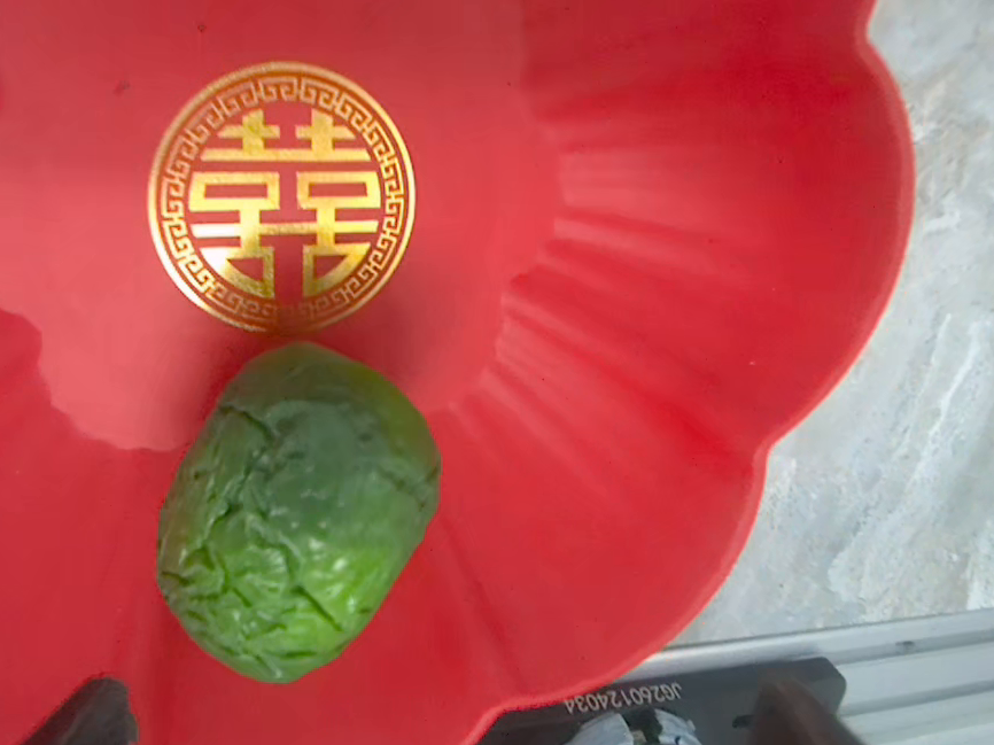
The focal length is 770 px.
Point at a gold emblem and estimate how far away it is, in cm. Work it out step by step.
Location: (282, 179)
Edges: (148, 198), (413, 198)
Apparent span = 413 - 148 = 265 px
Physical span ≈ 5.9 cm
Distance from the camera = focal length * physical span / apparent span = 770 * 5.9 / 265 = 17.1 cm
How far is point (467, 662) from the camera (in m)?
0.199
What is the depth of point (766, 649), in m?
0.299
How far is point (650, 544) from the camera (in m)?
0.198
